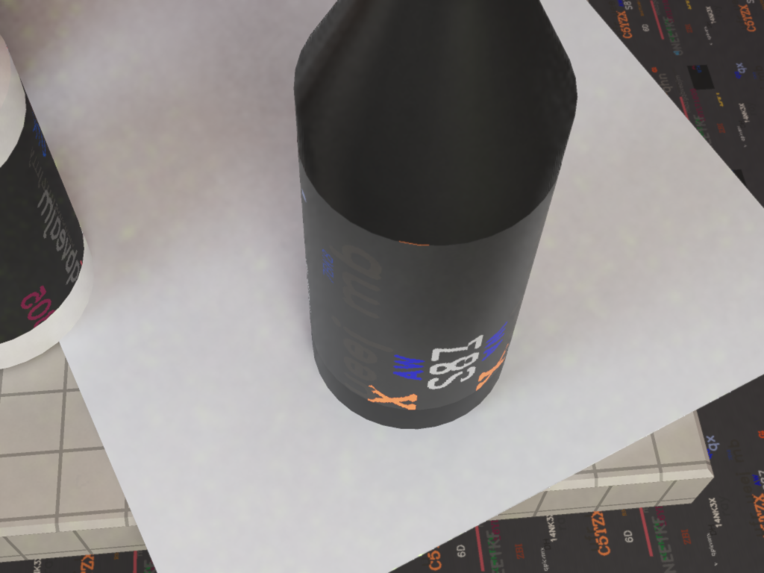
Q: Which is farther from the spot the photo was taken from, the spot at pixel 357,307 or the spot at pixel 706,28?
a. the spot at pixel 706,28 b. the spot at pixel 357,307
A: a
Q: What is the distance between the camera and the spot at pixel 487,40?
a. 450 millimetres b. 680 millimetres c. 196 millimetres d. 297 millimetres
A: c
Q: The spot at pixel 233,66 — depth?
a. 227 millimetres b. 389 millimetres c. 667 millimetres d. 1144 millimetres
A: b
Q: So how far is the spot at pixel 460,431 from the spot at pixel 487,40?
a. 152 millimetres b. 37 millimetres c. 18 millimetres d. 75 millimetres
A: a
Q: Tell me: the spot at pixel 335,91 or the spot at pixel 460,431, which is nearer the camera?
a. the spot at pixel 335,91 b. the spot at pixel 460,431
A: a
